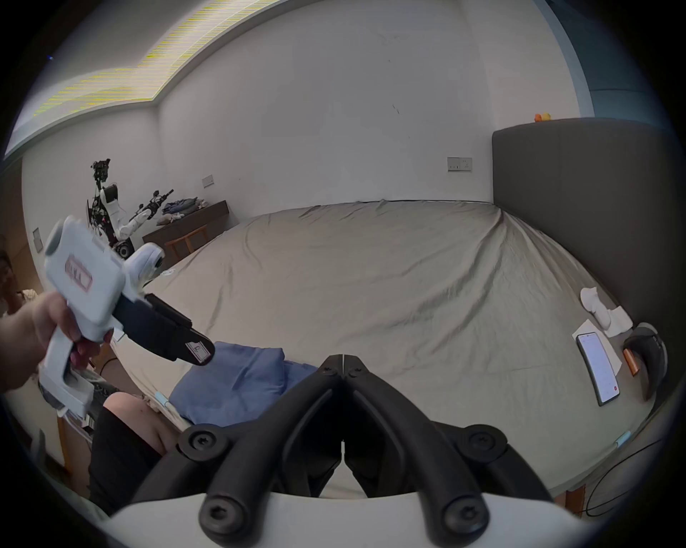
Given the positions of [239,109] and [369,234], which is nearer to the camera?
[369,234]

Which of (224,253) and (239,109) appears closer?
(224,253)

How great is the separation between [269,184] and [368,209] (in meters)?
0.905

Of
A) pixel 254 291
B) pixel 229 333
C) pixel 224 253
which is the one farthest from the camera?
pixel 224 253

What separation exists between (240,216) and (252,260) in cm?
124.2

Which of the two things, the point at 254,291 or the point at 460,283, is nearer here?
the point at 460,283

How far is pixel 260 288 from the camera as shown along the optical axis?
571mm

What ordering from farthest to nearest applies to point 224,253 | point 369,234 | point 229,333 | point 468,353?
point 224,253
point 369,234
point 229,333
point 468,353

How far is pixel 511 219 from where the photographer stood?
0.764 metres

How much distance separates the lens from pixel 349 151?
124.0cm

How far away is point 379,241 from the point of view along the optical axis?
72.3 centimetres

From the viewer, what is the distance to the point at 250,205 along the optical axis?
1.648 meters

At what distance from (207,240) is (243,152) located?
88.4 cm

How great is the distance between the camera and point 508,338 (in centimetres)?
27.4

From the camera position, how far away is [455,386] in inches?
9.30

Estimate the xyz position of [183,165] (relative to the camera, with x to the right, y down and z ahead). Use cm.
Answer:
(-173.5, -119.1, 155.7)

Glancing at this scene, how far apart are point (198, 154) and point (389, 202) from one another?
1920 millimetres

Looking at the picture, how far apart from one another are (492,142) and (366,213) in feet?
3.318

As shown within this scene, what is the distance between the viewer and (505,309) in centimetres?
33.1

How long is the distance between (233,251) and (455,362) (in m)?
1.020

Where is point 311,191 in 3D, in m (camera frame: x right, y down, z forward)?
(-0.237, -0.634, 1.458)

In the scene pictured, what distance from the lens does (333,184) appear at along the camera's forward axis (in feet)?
4.569

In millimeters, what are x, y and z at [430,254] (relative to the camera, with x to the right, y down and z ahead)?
(269, -63, 584)
